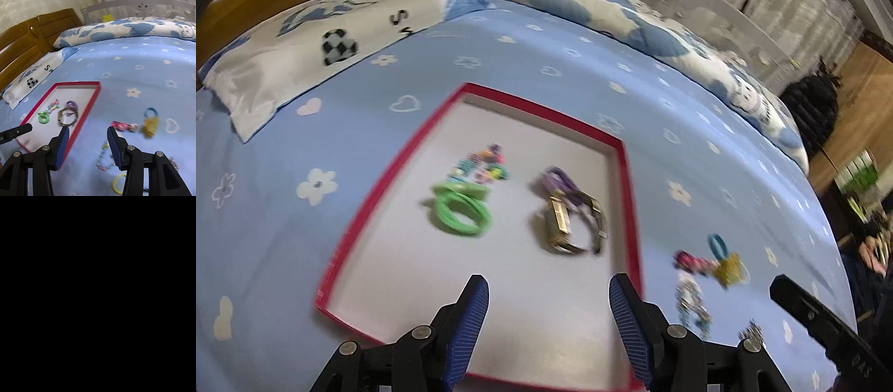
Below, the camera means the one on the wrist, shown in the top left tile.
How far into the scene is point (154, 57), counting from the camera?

Point (154, 57) sits about 40.7 centimetres away.

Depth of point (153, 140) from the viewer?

Looks like 17.6 centimetres.

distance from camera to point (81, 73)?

I'd estimate 47.0 centimetres.

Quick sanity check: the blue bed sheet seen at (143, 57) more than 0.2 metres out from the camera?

Yep.

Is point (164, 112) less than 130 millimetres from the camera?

Nope.

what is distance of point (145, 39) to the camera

62.1 centimetres from the camera.

